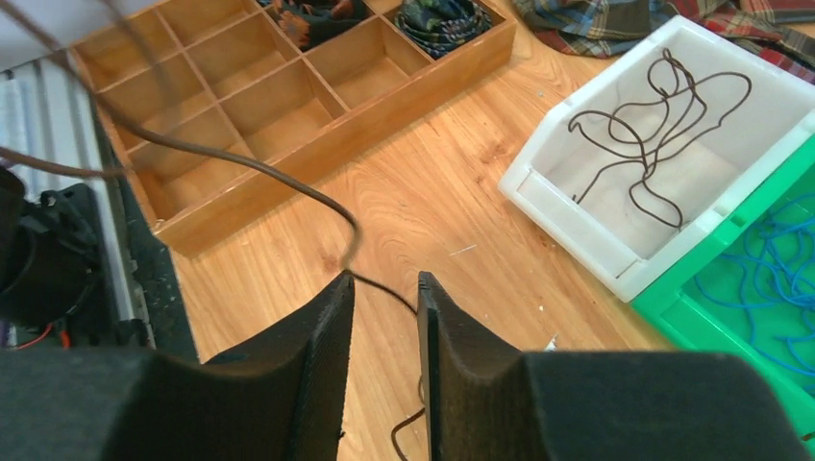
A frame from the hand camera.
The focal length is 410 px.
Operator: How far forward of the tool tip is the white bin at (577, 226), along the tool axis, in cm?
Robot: Looks like 10.0 cm.
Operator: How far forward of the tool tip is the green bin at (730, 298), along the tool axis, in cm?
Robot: Looks like 6.7 cm.
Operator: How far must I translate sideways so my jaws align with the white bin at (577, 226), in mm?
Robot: Close to 123 mm to the right.
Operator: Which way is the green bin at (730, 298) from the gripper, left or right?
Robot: Going by the photo, right.
